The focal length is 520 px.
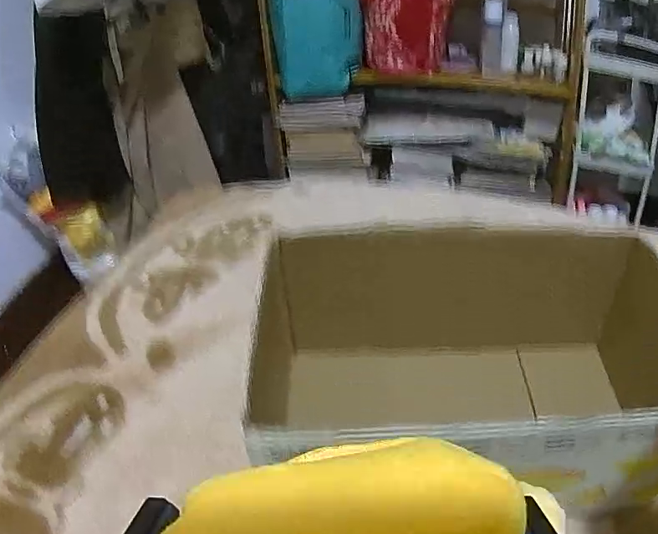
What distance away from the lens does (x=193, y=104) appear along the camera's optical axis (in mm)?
1128

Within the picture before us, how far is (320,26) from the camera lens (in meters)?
0.996

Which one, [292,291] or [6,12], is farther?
[6,12]

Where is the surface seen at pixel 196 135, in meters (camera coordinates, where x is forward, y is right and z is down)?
(1.133, -0.300, -0.308)

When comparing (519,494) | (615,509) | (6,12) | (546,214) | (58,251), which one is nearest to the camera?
(519,494)

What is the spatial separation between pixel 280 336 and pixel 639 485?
0.235 meters

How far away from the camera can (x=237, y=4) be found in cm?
115.6

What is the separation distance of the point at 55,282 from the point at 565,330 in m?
1.291

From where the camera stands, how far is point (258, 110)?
3.959ft

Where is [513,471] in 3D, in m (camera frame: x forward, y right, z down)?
(0.215, 0.087, 0.092)

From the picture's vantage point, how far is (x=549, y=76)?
106.0 centimetres

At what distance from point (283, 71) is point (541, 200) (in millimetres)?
673

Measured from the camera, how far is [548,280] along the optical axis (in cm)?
32.3

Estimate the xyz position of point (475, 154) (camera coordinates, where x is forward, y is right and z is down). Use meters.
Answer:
(1.165, 0.337, -0.274)

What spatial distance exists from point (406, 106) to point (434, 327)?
0.929 m

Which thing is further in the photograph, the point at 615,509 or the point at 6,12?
the point at 6,12

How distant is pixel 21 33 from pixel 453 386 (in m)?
1.270

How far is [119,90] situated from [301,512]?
1121mm

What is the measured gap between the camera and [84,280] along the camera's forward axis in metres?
1.212

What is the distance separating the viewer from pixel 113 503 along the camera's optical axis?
0.287 m

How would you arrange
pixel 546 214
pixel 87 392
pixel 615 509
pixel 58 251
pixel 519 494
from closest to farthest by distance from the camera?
pixel 519 494 → pixel 615 509 → pixel 87 392 → pixel 546 214 → pixel 58 251

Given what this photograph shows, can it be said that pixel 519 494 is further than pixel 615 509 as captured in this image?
No

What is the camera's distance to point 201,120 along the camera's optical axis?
1150mm
